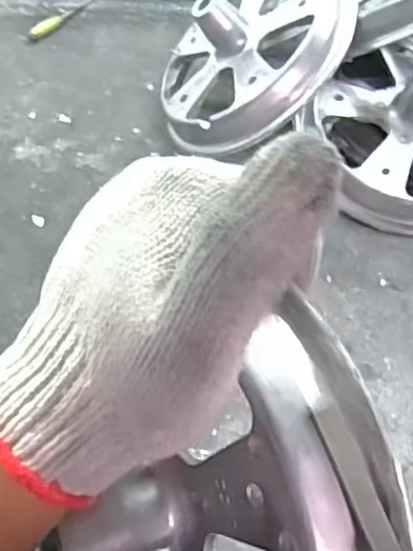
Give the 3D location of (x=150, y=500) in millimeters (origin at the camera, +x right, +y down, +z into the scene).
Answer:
(-22, 87, 258)

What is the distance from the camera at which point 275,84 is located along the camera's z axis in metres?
0.55

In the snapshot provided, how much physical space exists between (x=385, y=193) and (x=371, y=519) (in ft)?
1.29

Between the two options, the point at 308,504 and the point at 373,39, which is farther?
the point at 373,39

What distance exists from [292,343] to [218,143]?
1.306ft

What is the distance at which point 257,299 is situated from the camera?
0.18 meters

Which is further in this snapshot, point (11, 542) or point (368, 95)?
point (368, 95)

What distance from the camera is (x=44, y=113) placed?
0.68 meters

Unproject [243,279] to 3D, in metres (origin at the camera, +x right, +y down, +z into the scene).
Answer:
(0.010, 0.001, 0.177)

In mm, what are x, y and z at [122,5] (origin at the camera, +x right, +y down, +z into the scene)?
(-108, -350, 856)

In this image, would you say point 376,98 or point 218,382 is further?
point 376,98

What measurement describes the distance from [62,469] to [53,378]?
2.9 cm

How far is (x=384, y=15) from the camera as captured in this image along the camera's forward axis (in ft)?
1.80

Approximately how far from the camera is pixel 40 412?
8.35 inches

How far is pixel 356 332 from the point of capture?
488mm

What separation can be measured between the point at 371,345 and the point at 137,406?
1.040 feet

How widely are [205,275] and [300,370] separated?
59mm

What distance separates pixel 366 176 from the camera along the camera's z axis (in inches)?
21.87

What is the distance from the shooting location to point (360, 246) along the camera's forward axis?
55.4cm

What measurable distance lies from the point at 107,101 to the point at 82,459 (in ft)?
1.78

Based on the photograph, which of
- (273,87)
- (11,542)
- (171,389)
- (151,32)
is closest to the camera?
(171,389)

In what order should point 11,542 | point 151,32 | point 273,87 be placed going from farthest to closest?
point 151,32 → point 273,87 → point 11,542

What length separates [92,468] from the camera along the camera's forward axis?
21.8cm
